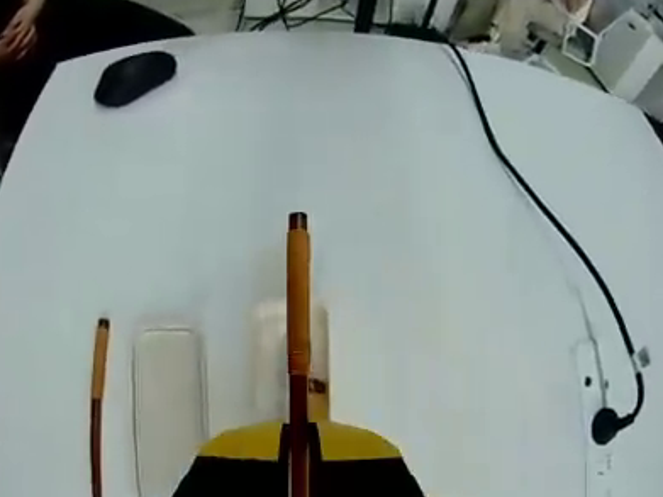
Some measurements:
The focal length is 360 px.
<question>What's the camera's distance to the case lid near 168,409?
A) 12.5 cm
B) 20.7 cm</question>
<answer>B</answer>
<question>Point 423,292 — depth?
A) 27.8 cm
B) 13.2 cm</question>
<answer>A</answer>
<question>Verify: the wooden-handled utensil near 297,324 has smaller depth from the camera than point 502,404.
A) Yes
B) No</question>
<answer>A</answer>
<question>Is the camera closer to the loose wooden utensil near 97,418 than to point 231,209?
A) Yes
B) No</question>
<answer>A</answer>
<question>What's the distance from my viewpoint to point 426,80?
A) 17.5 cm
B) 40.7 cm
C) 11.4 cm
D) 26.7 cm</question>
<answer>B</answer>
